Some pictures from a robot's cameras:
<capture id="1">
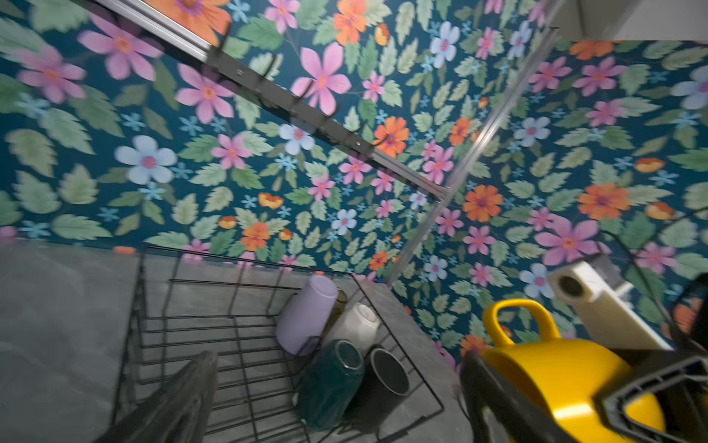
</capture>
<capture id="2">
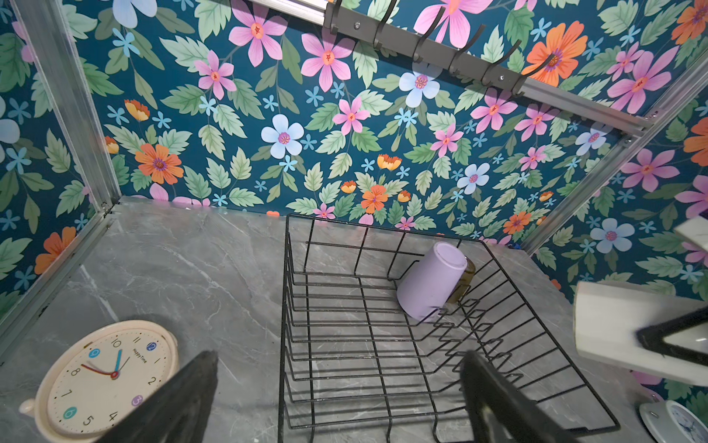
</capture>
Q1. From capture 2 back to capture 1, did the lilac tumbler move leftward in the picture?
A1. yes

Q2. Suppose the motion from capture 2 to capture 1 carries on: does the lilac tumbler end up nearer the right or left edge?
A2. left

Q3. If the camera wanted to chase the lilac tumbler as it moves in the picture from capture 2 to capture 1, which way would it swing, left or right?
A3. left

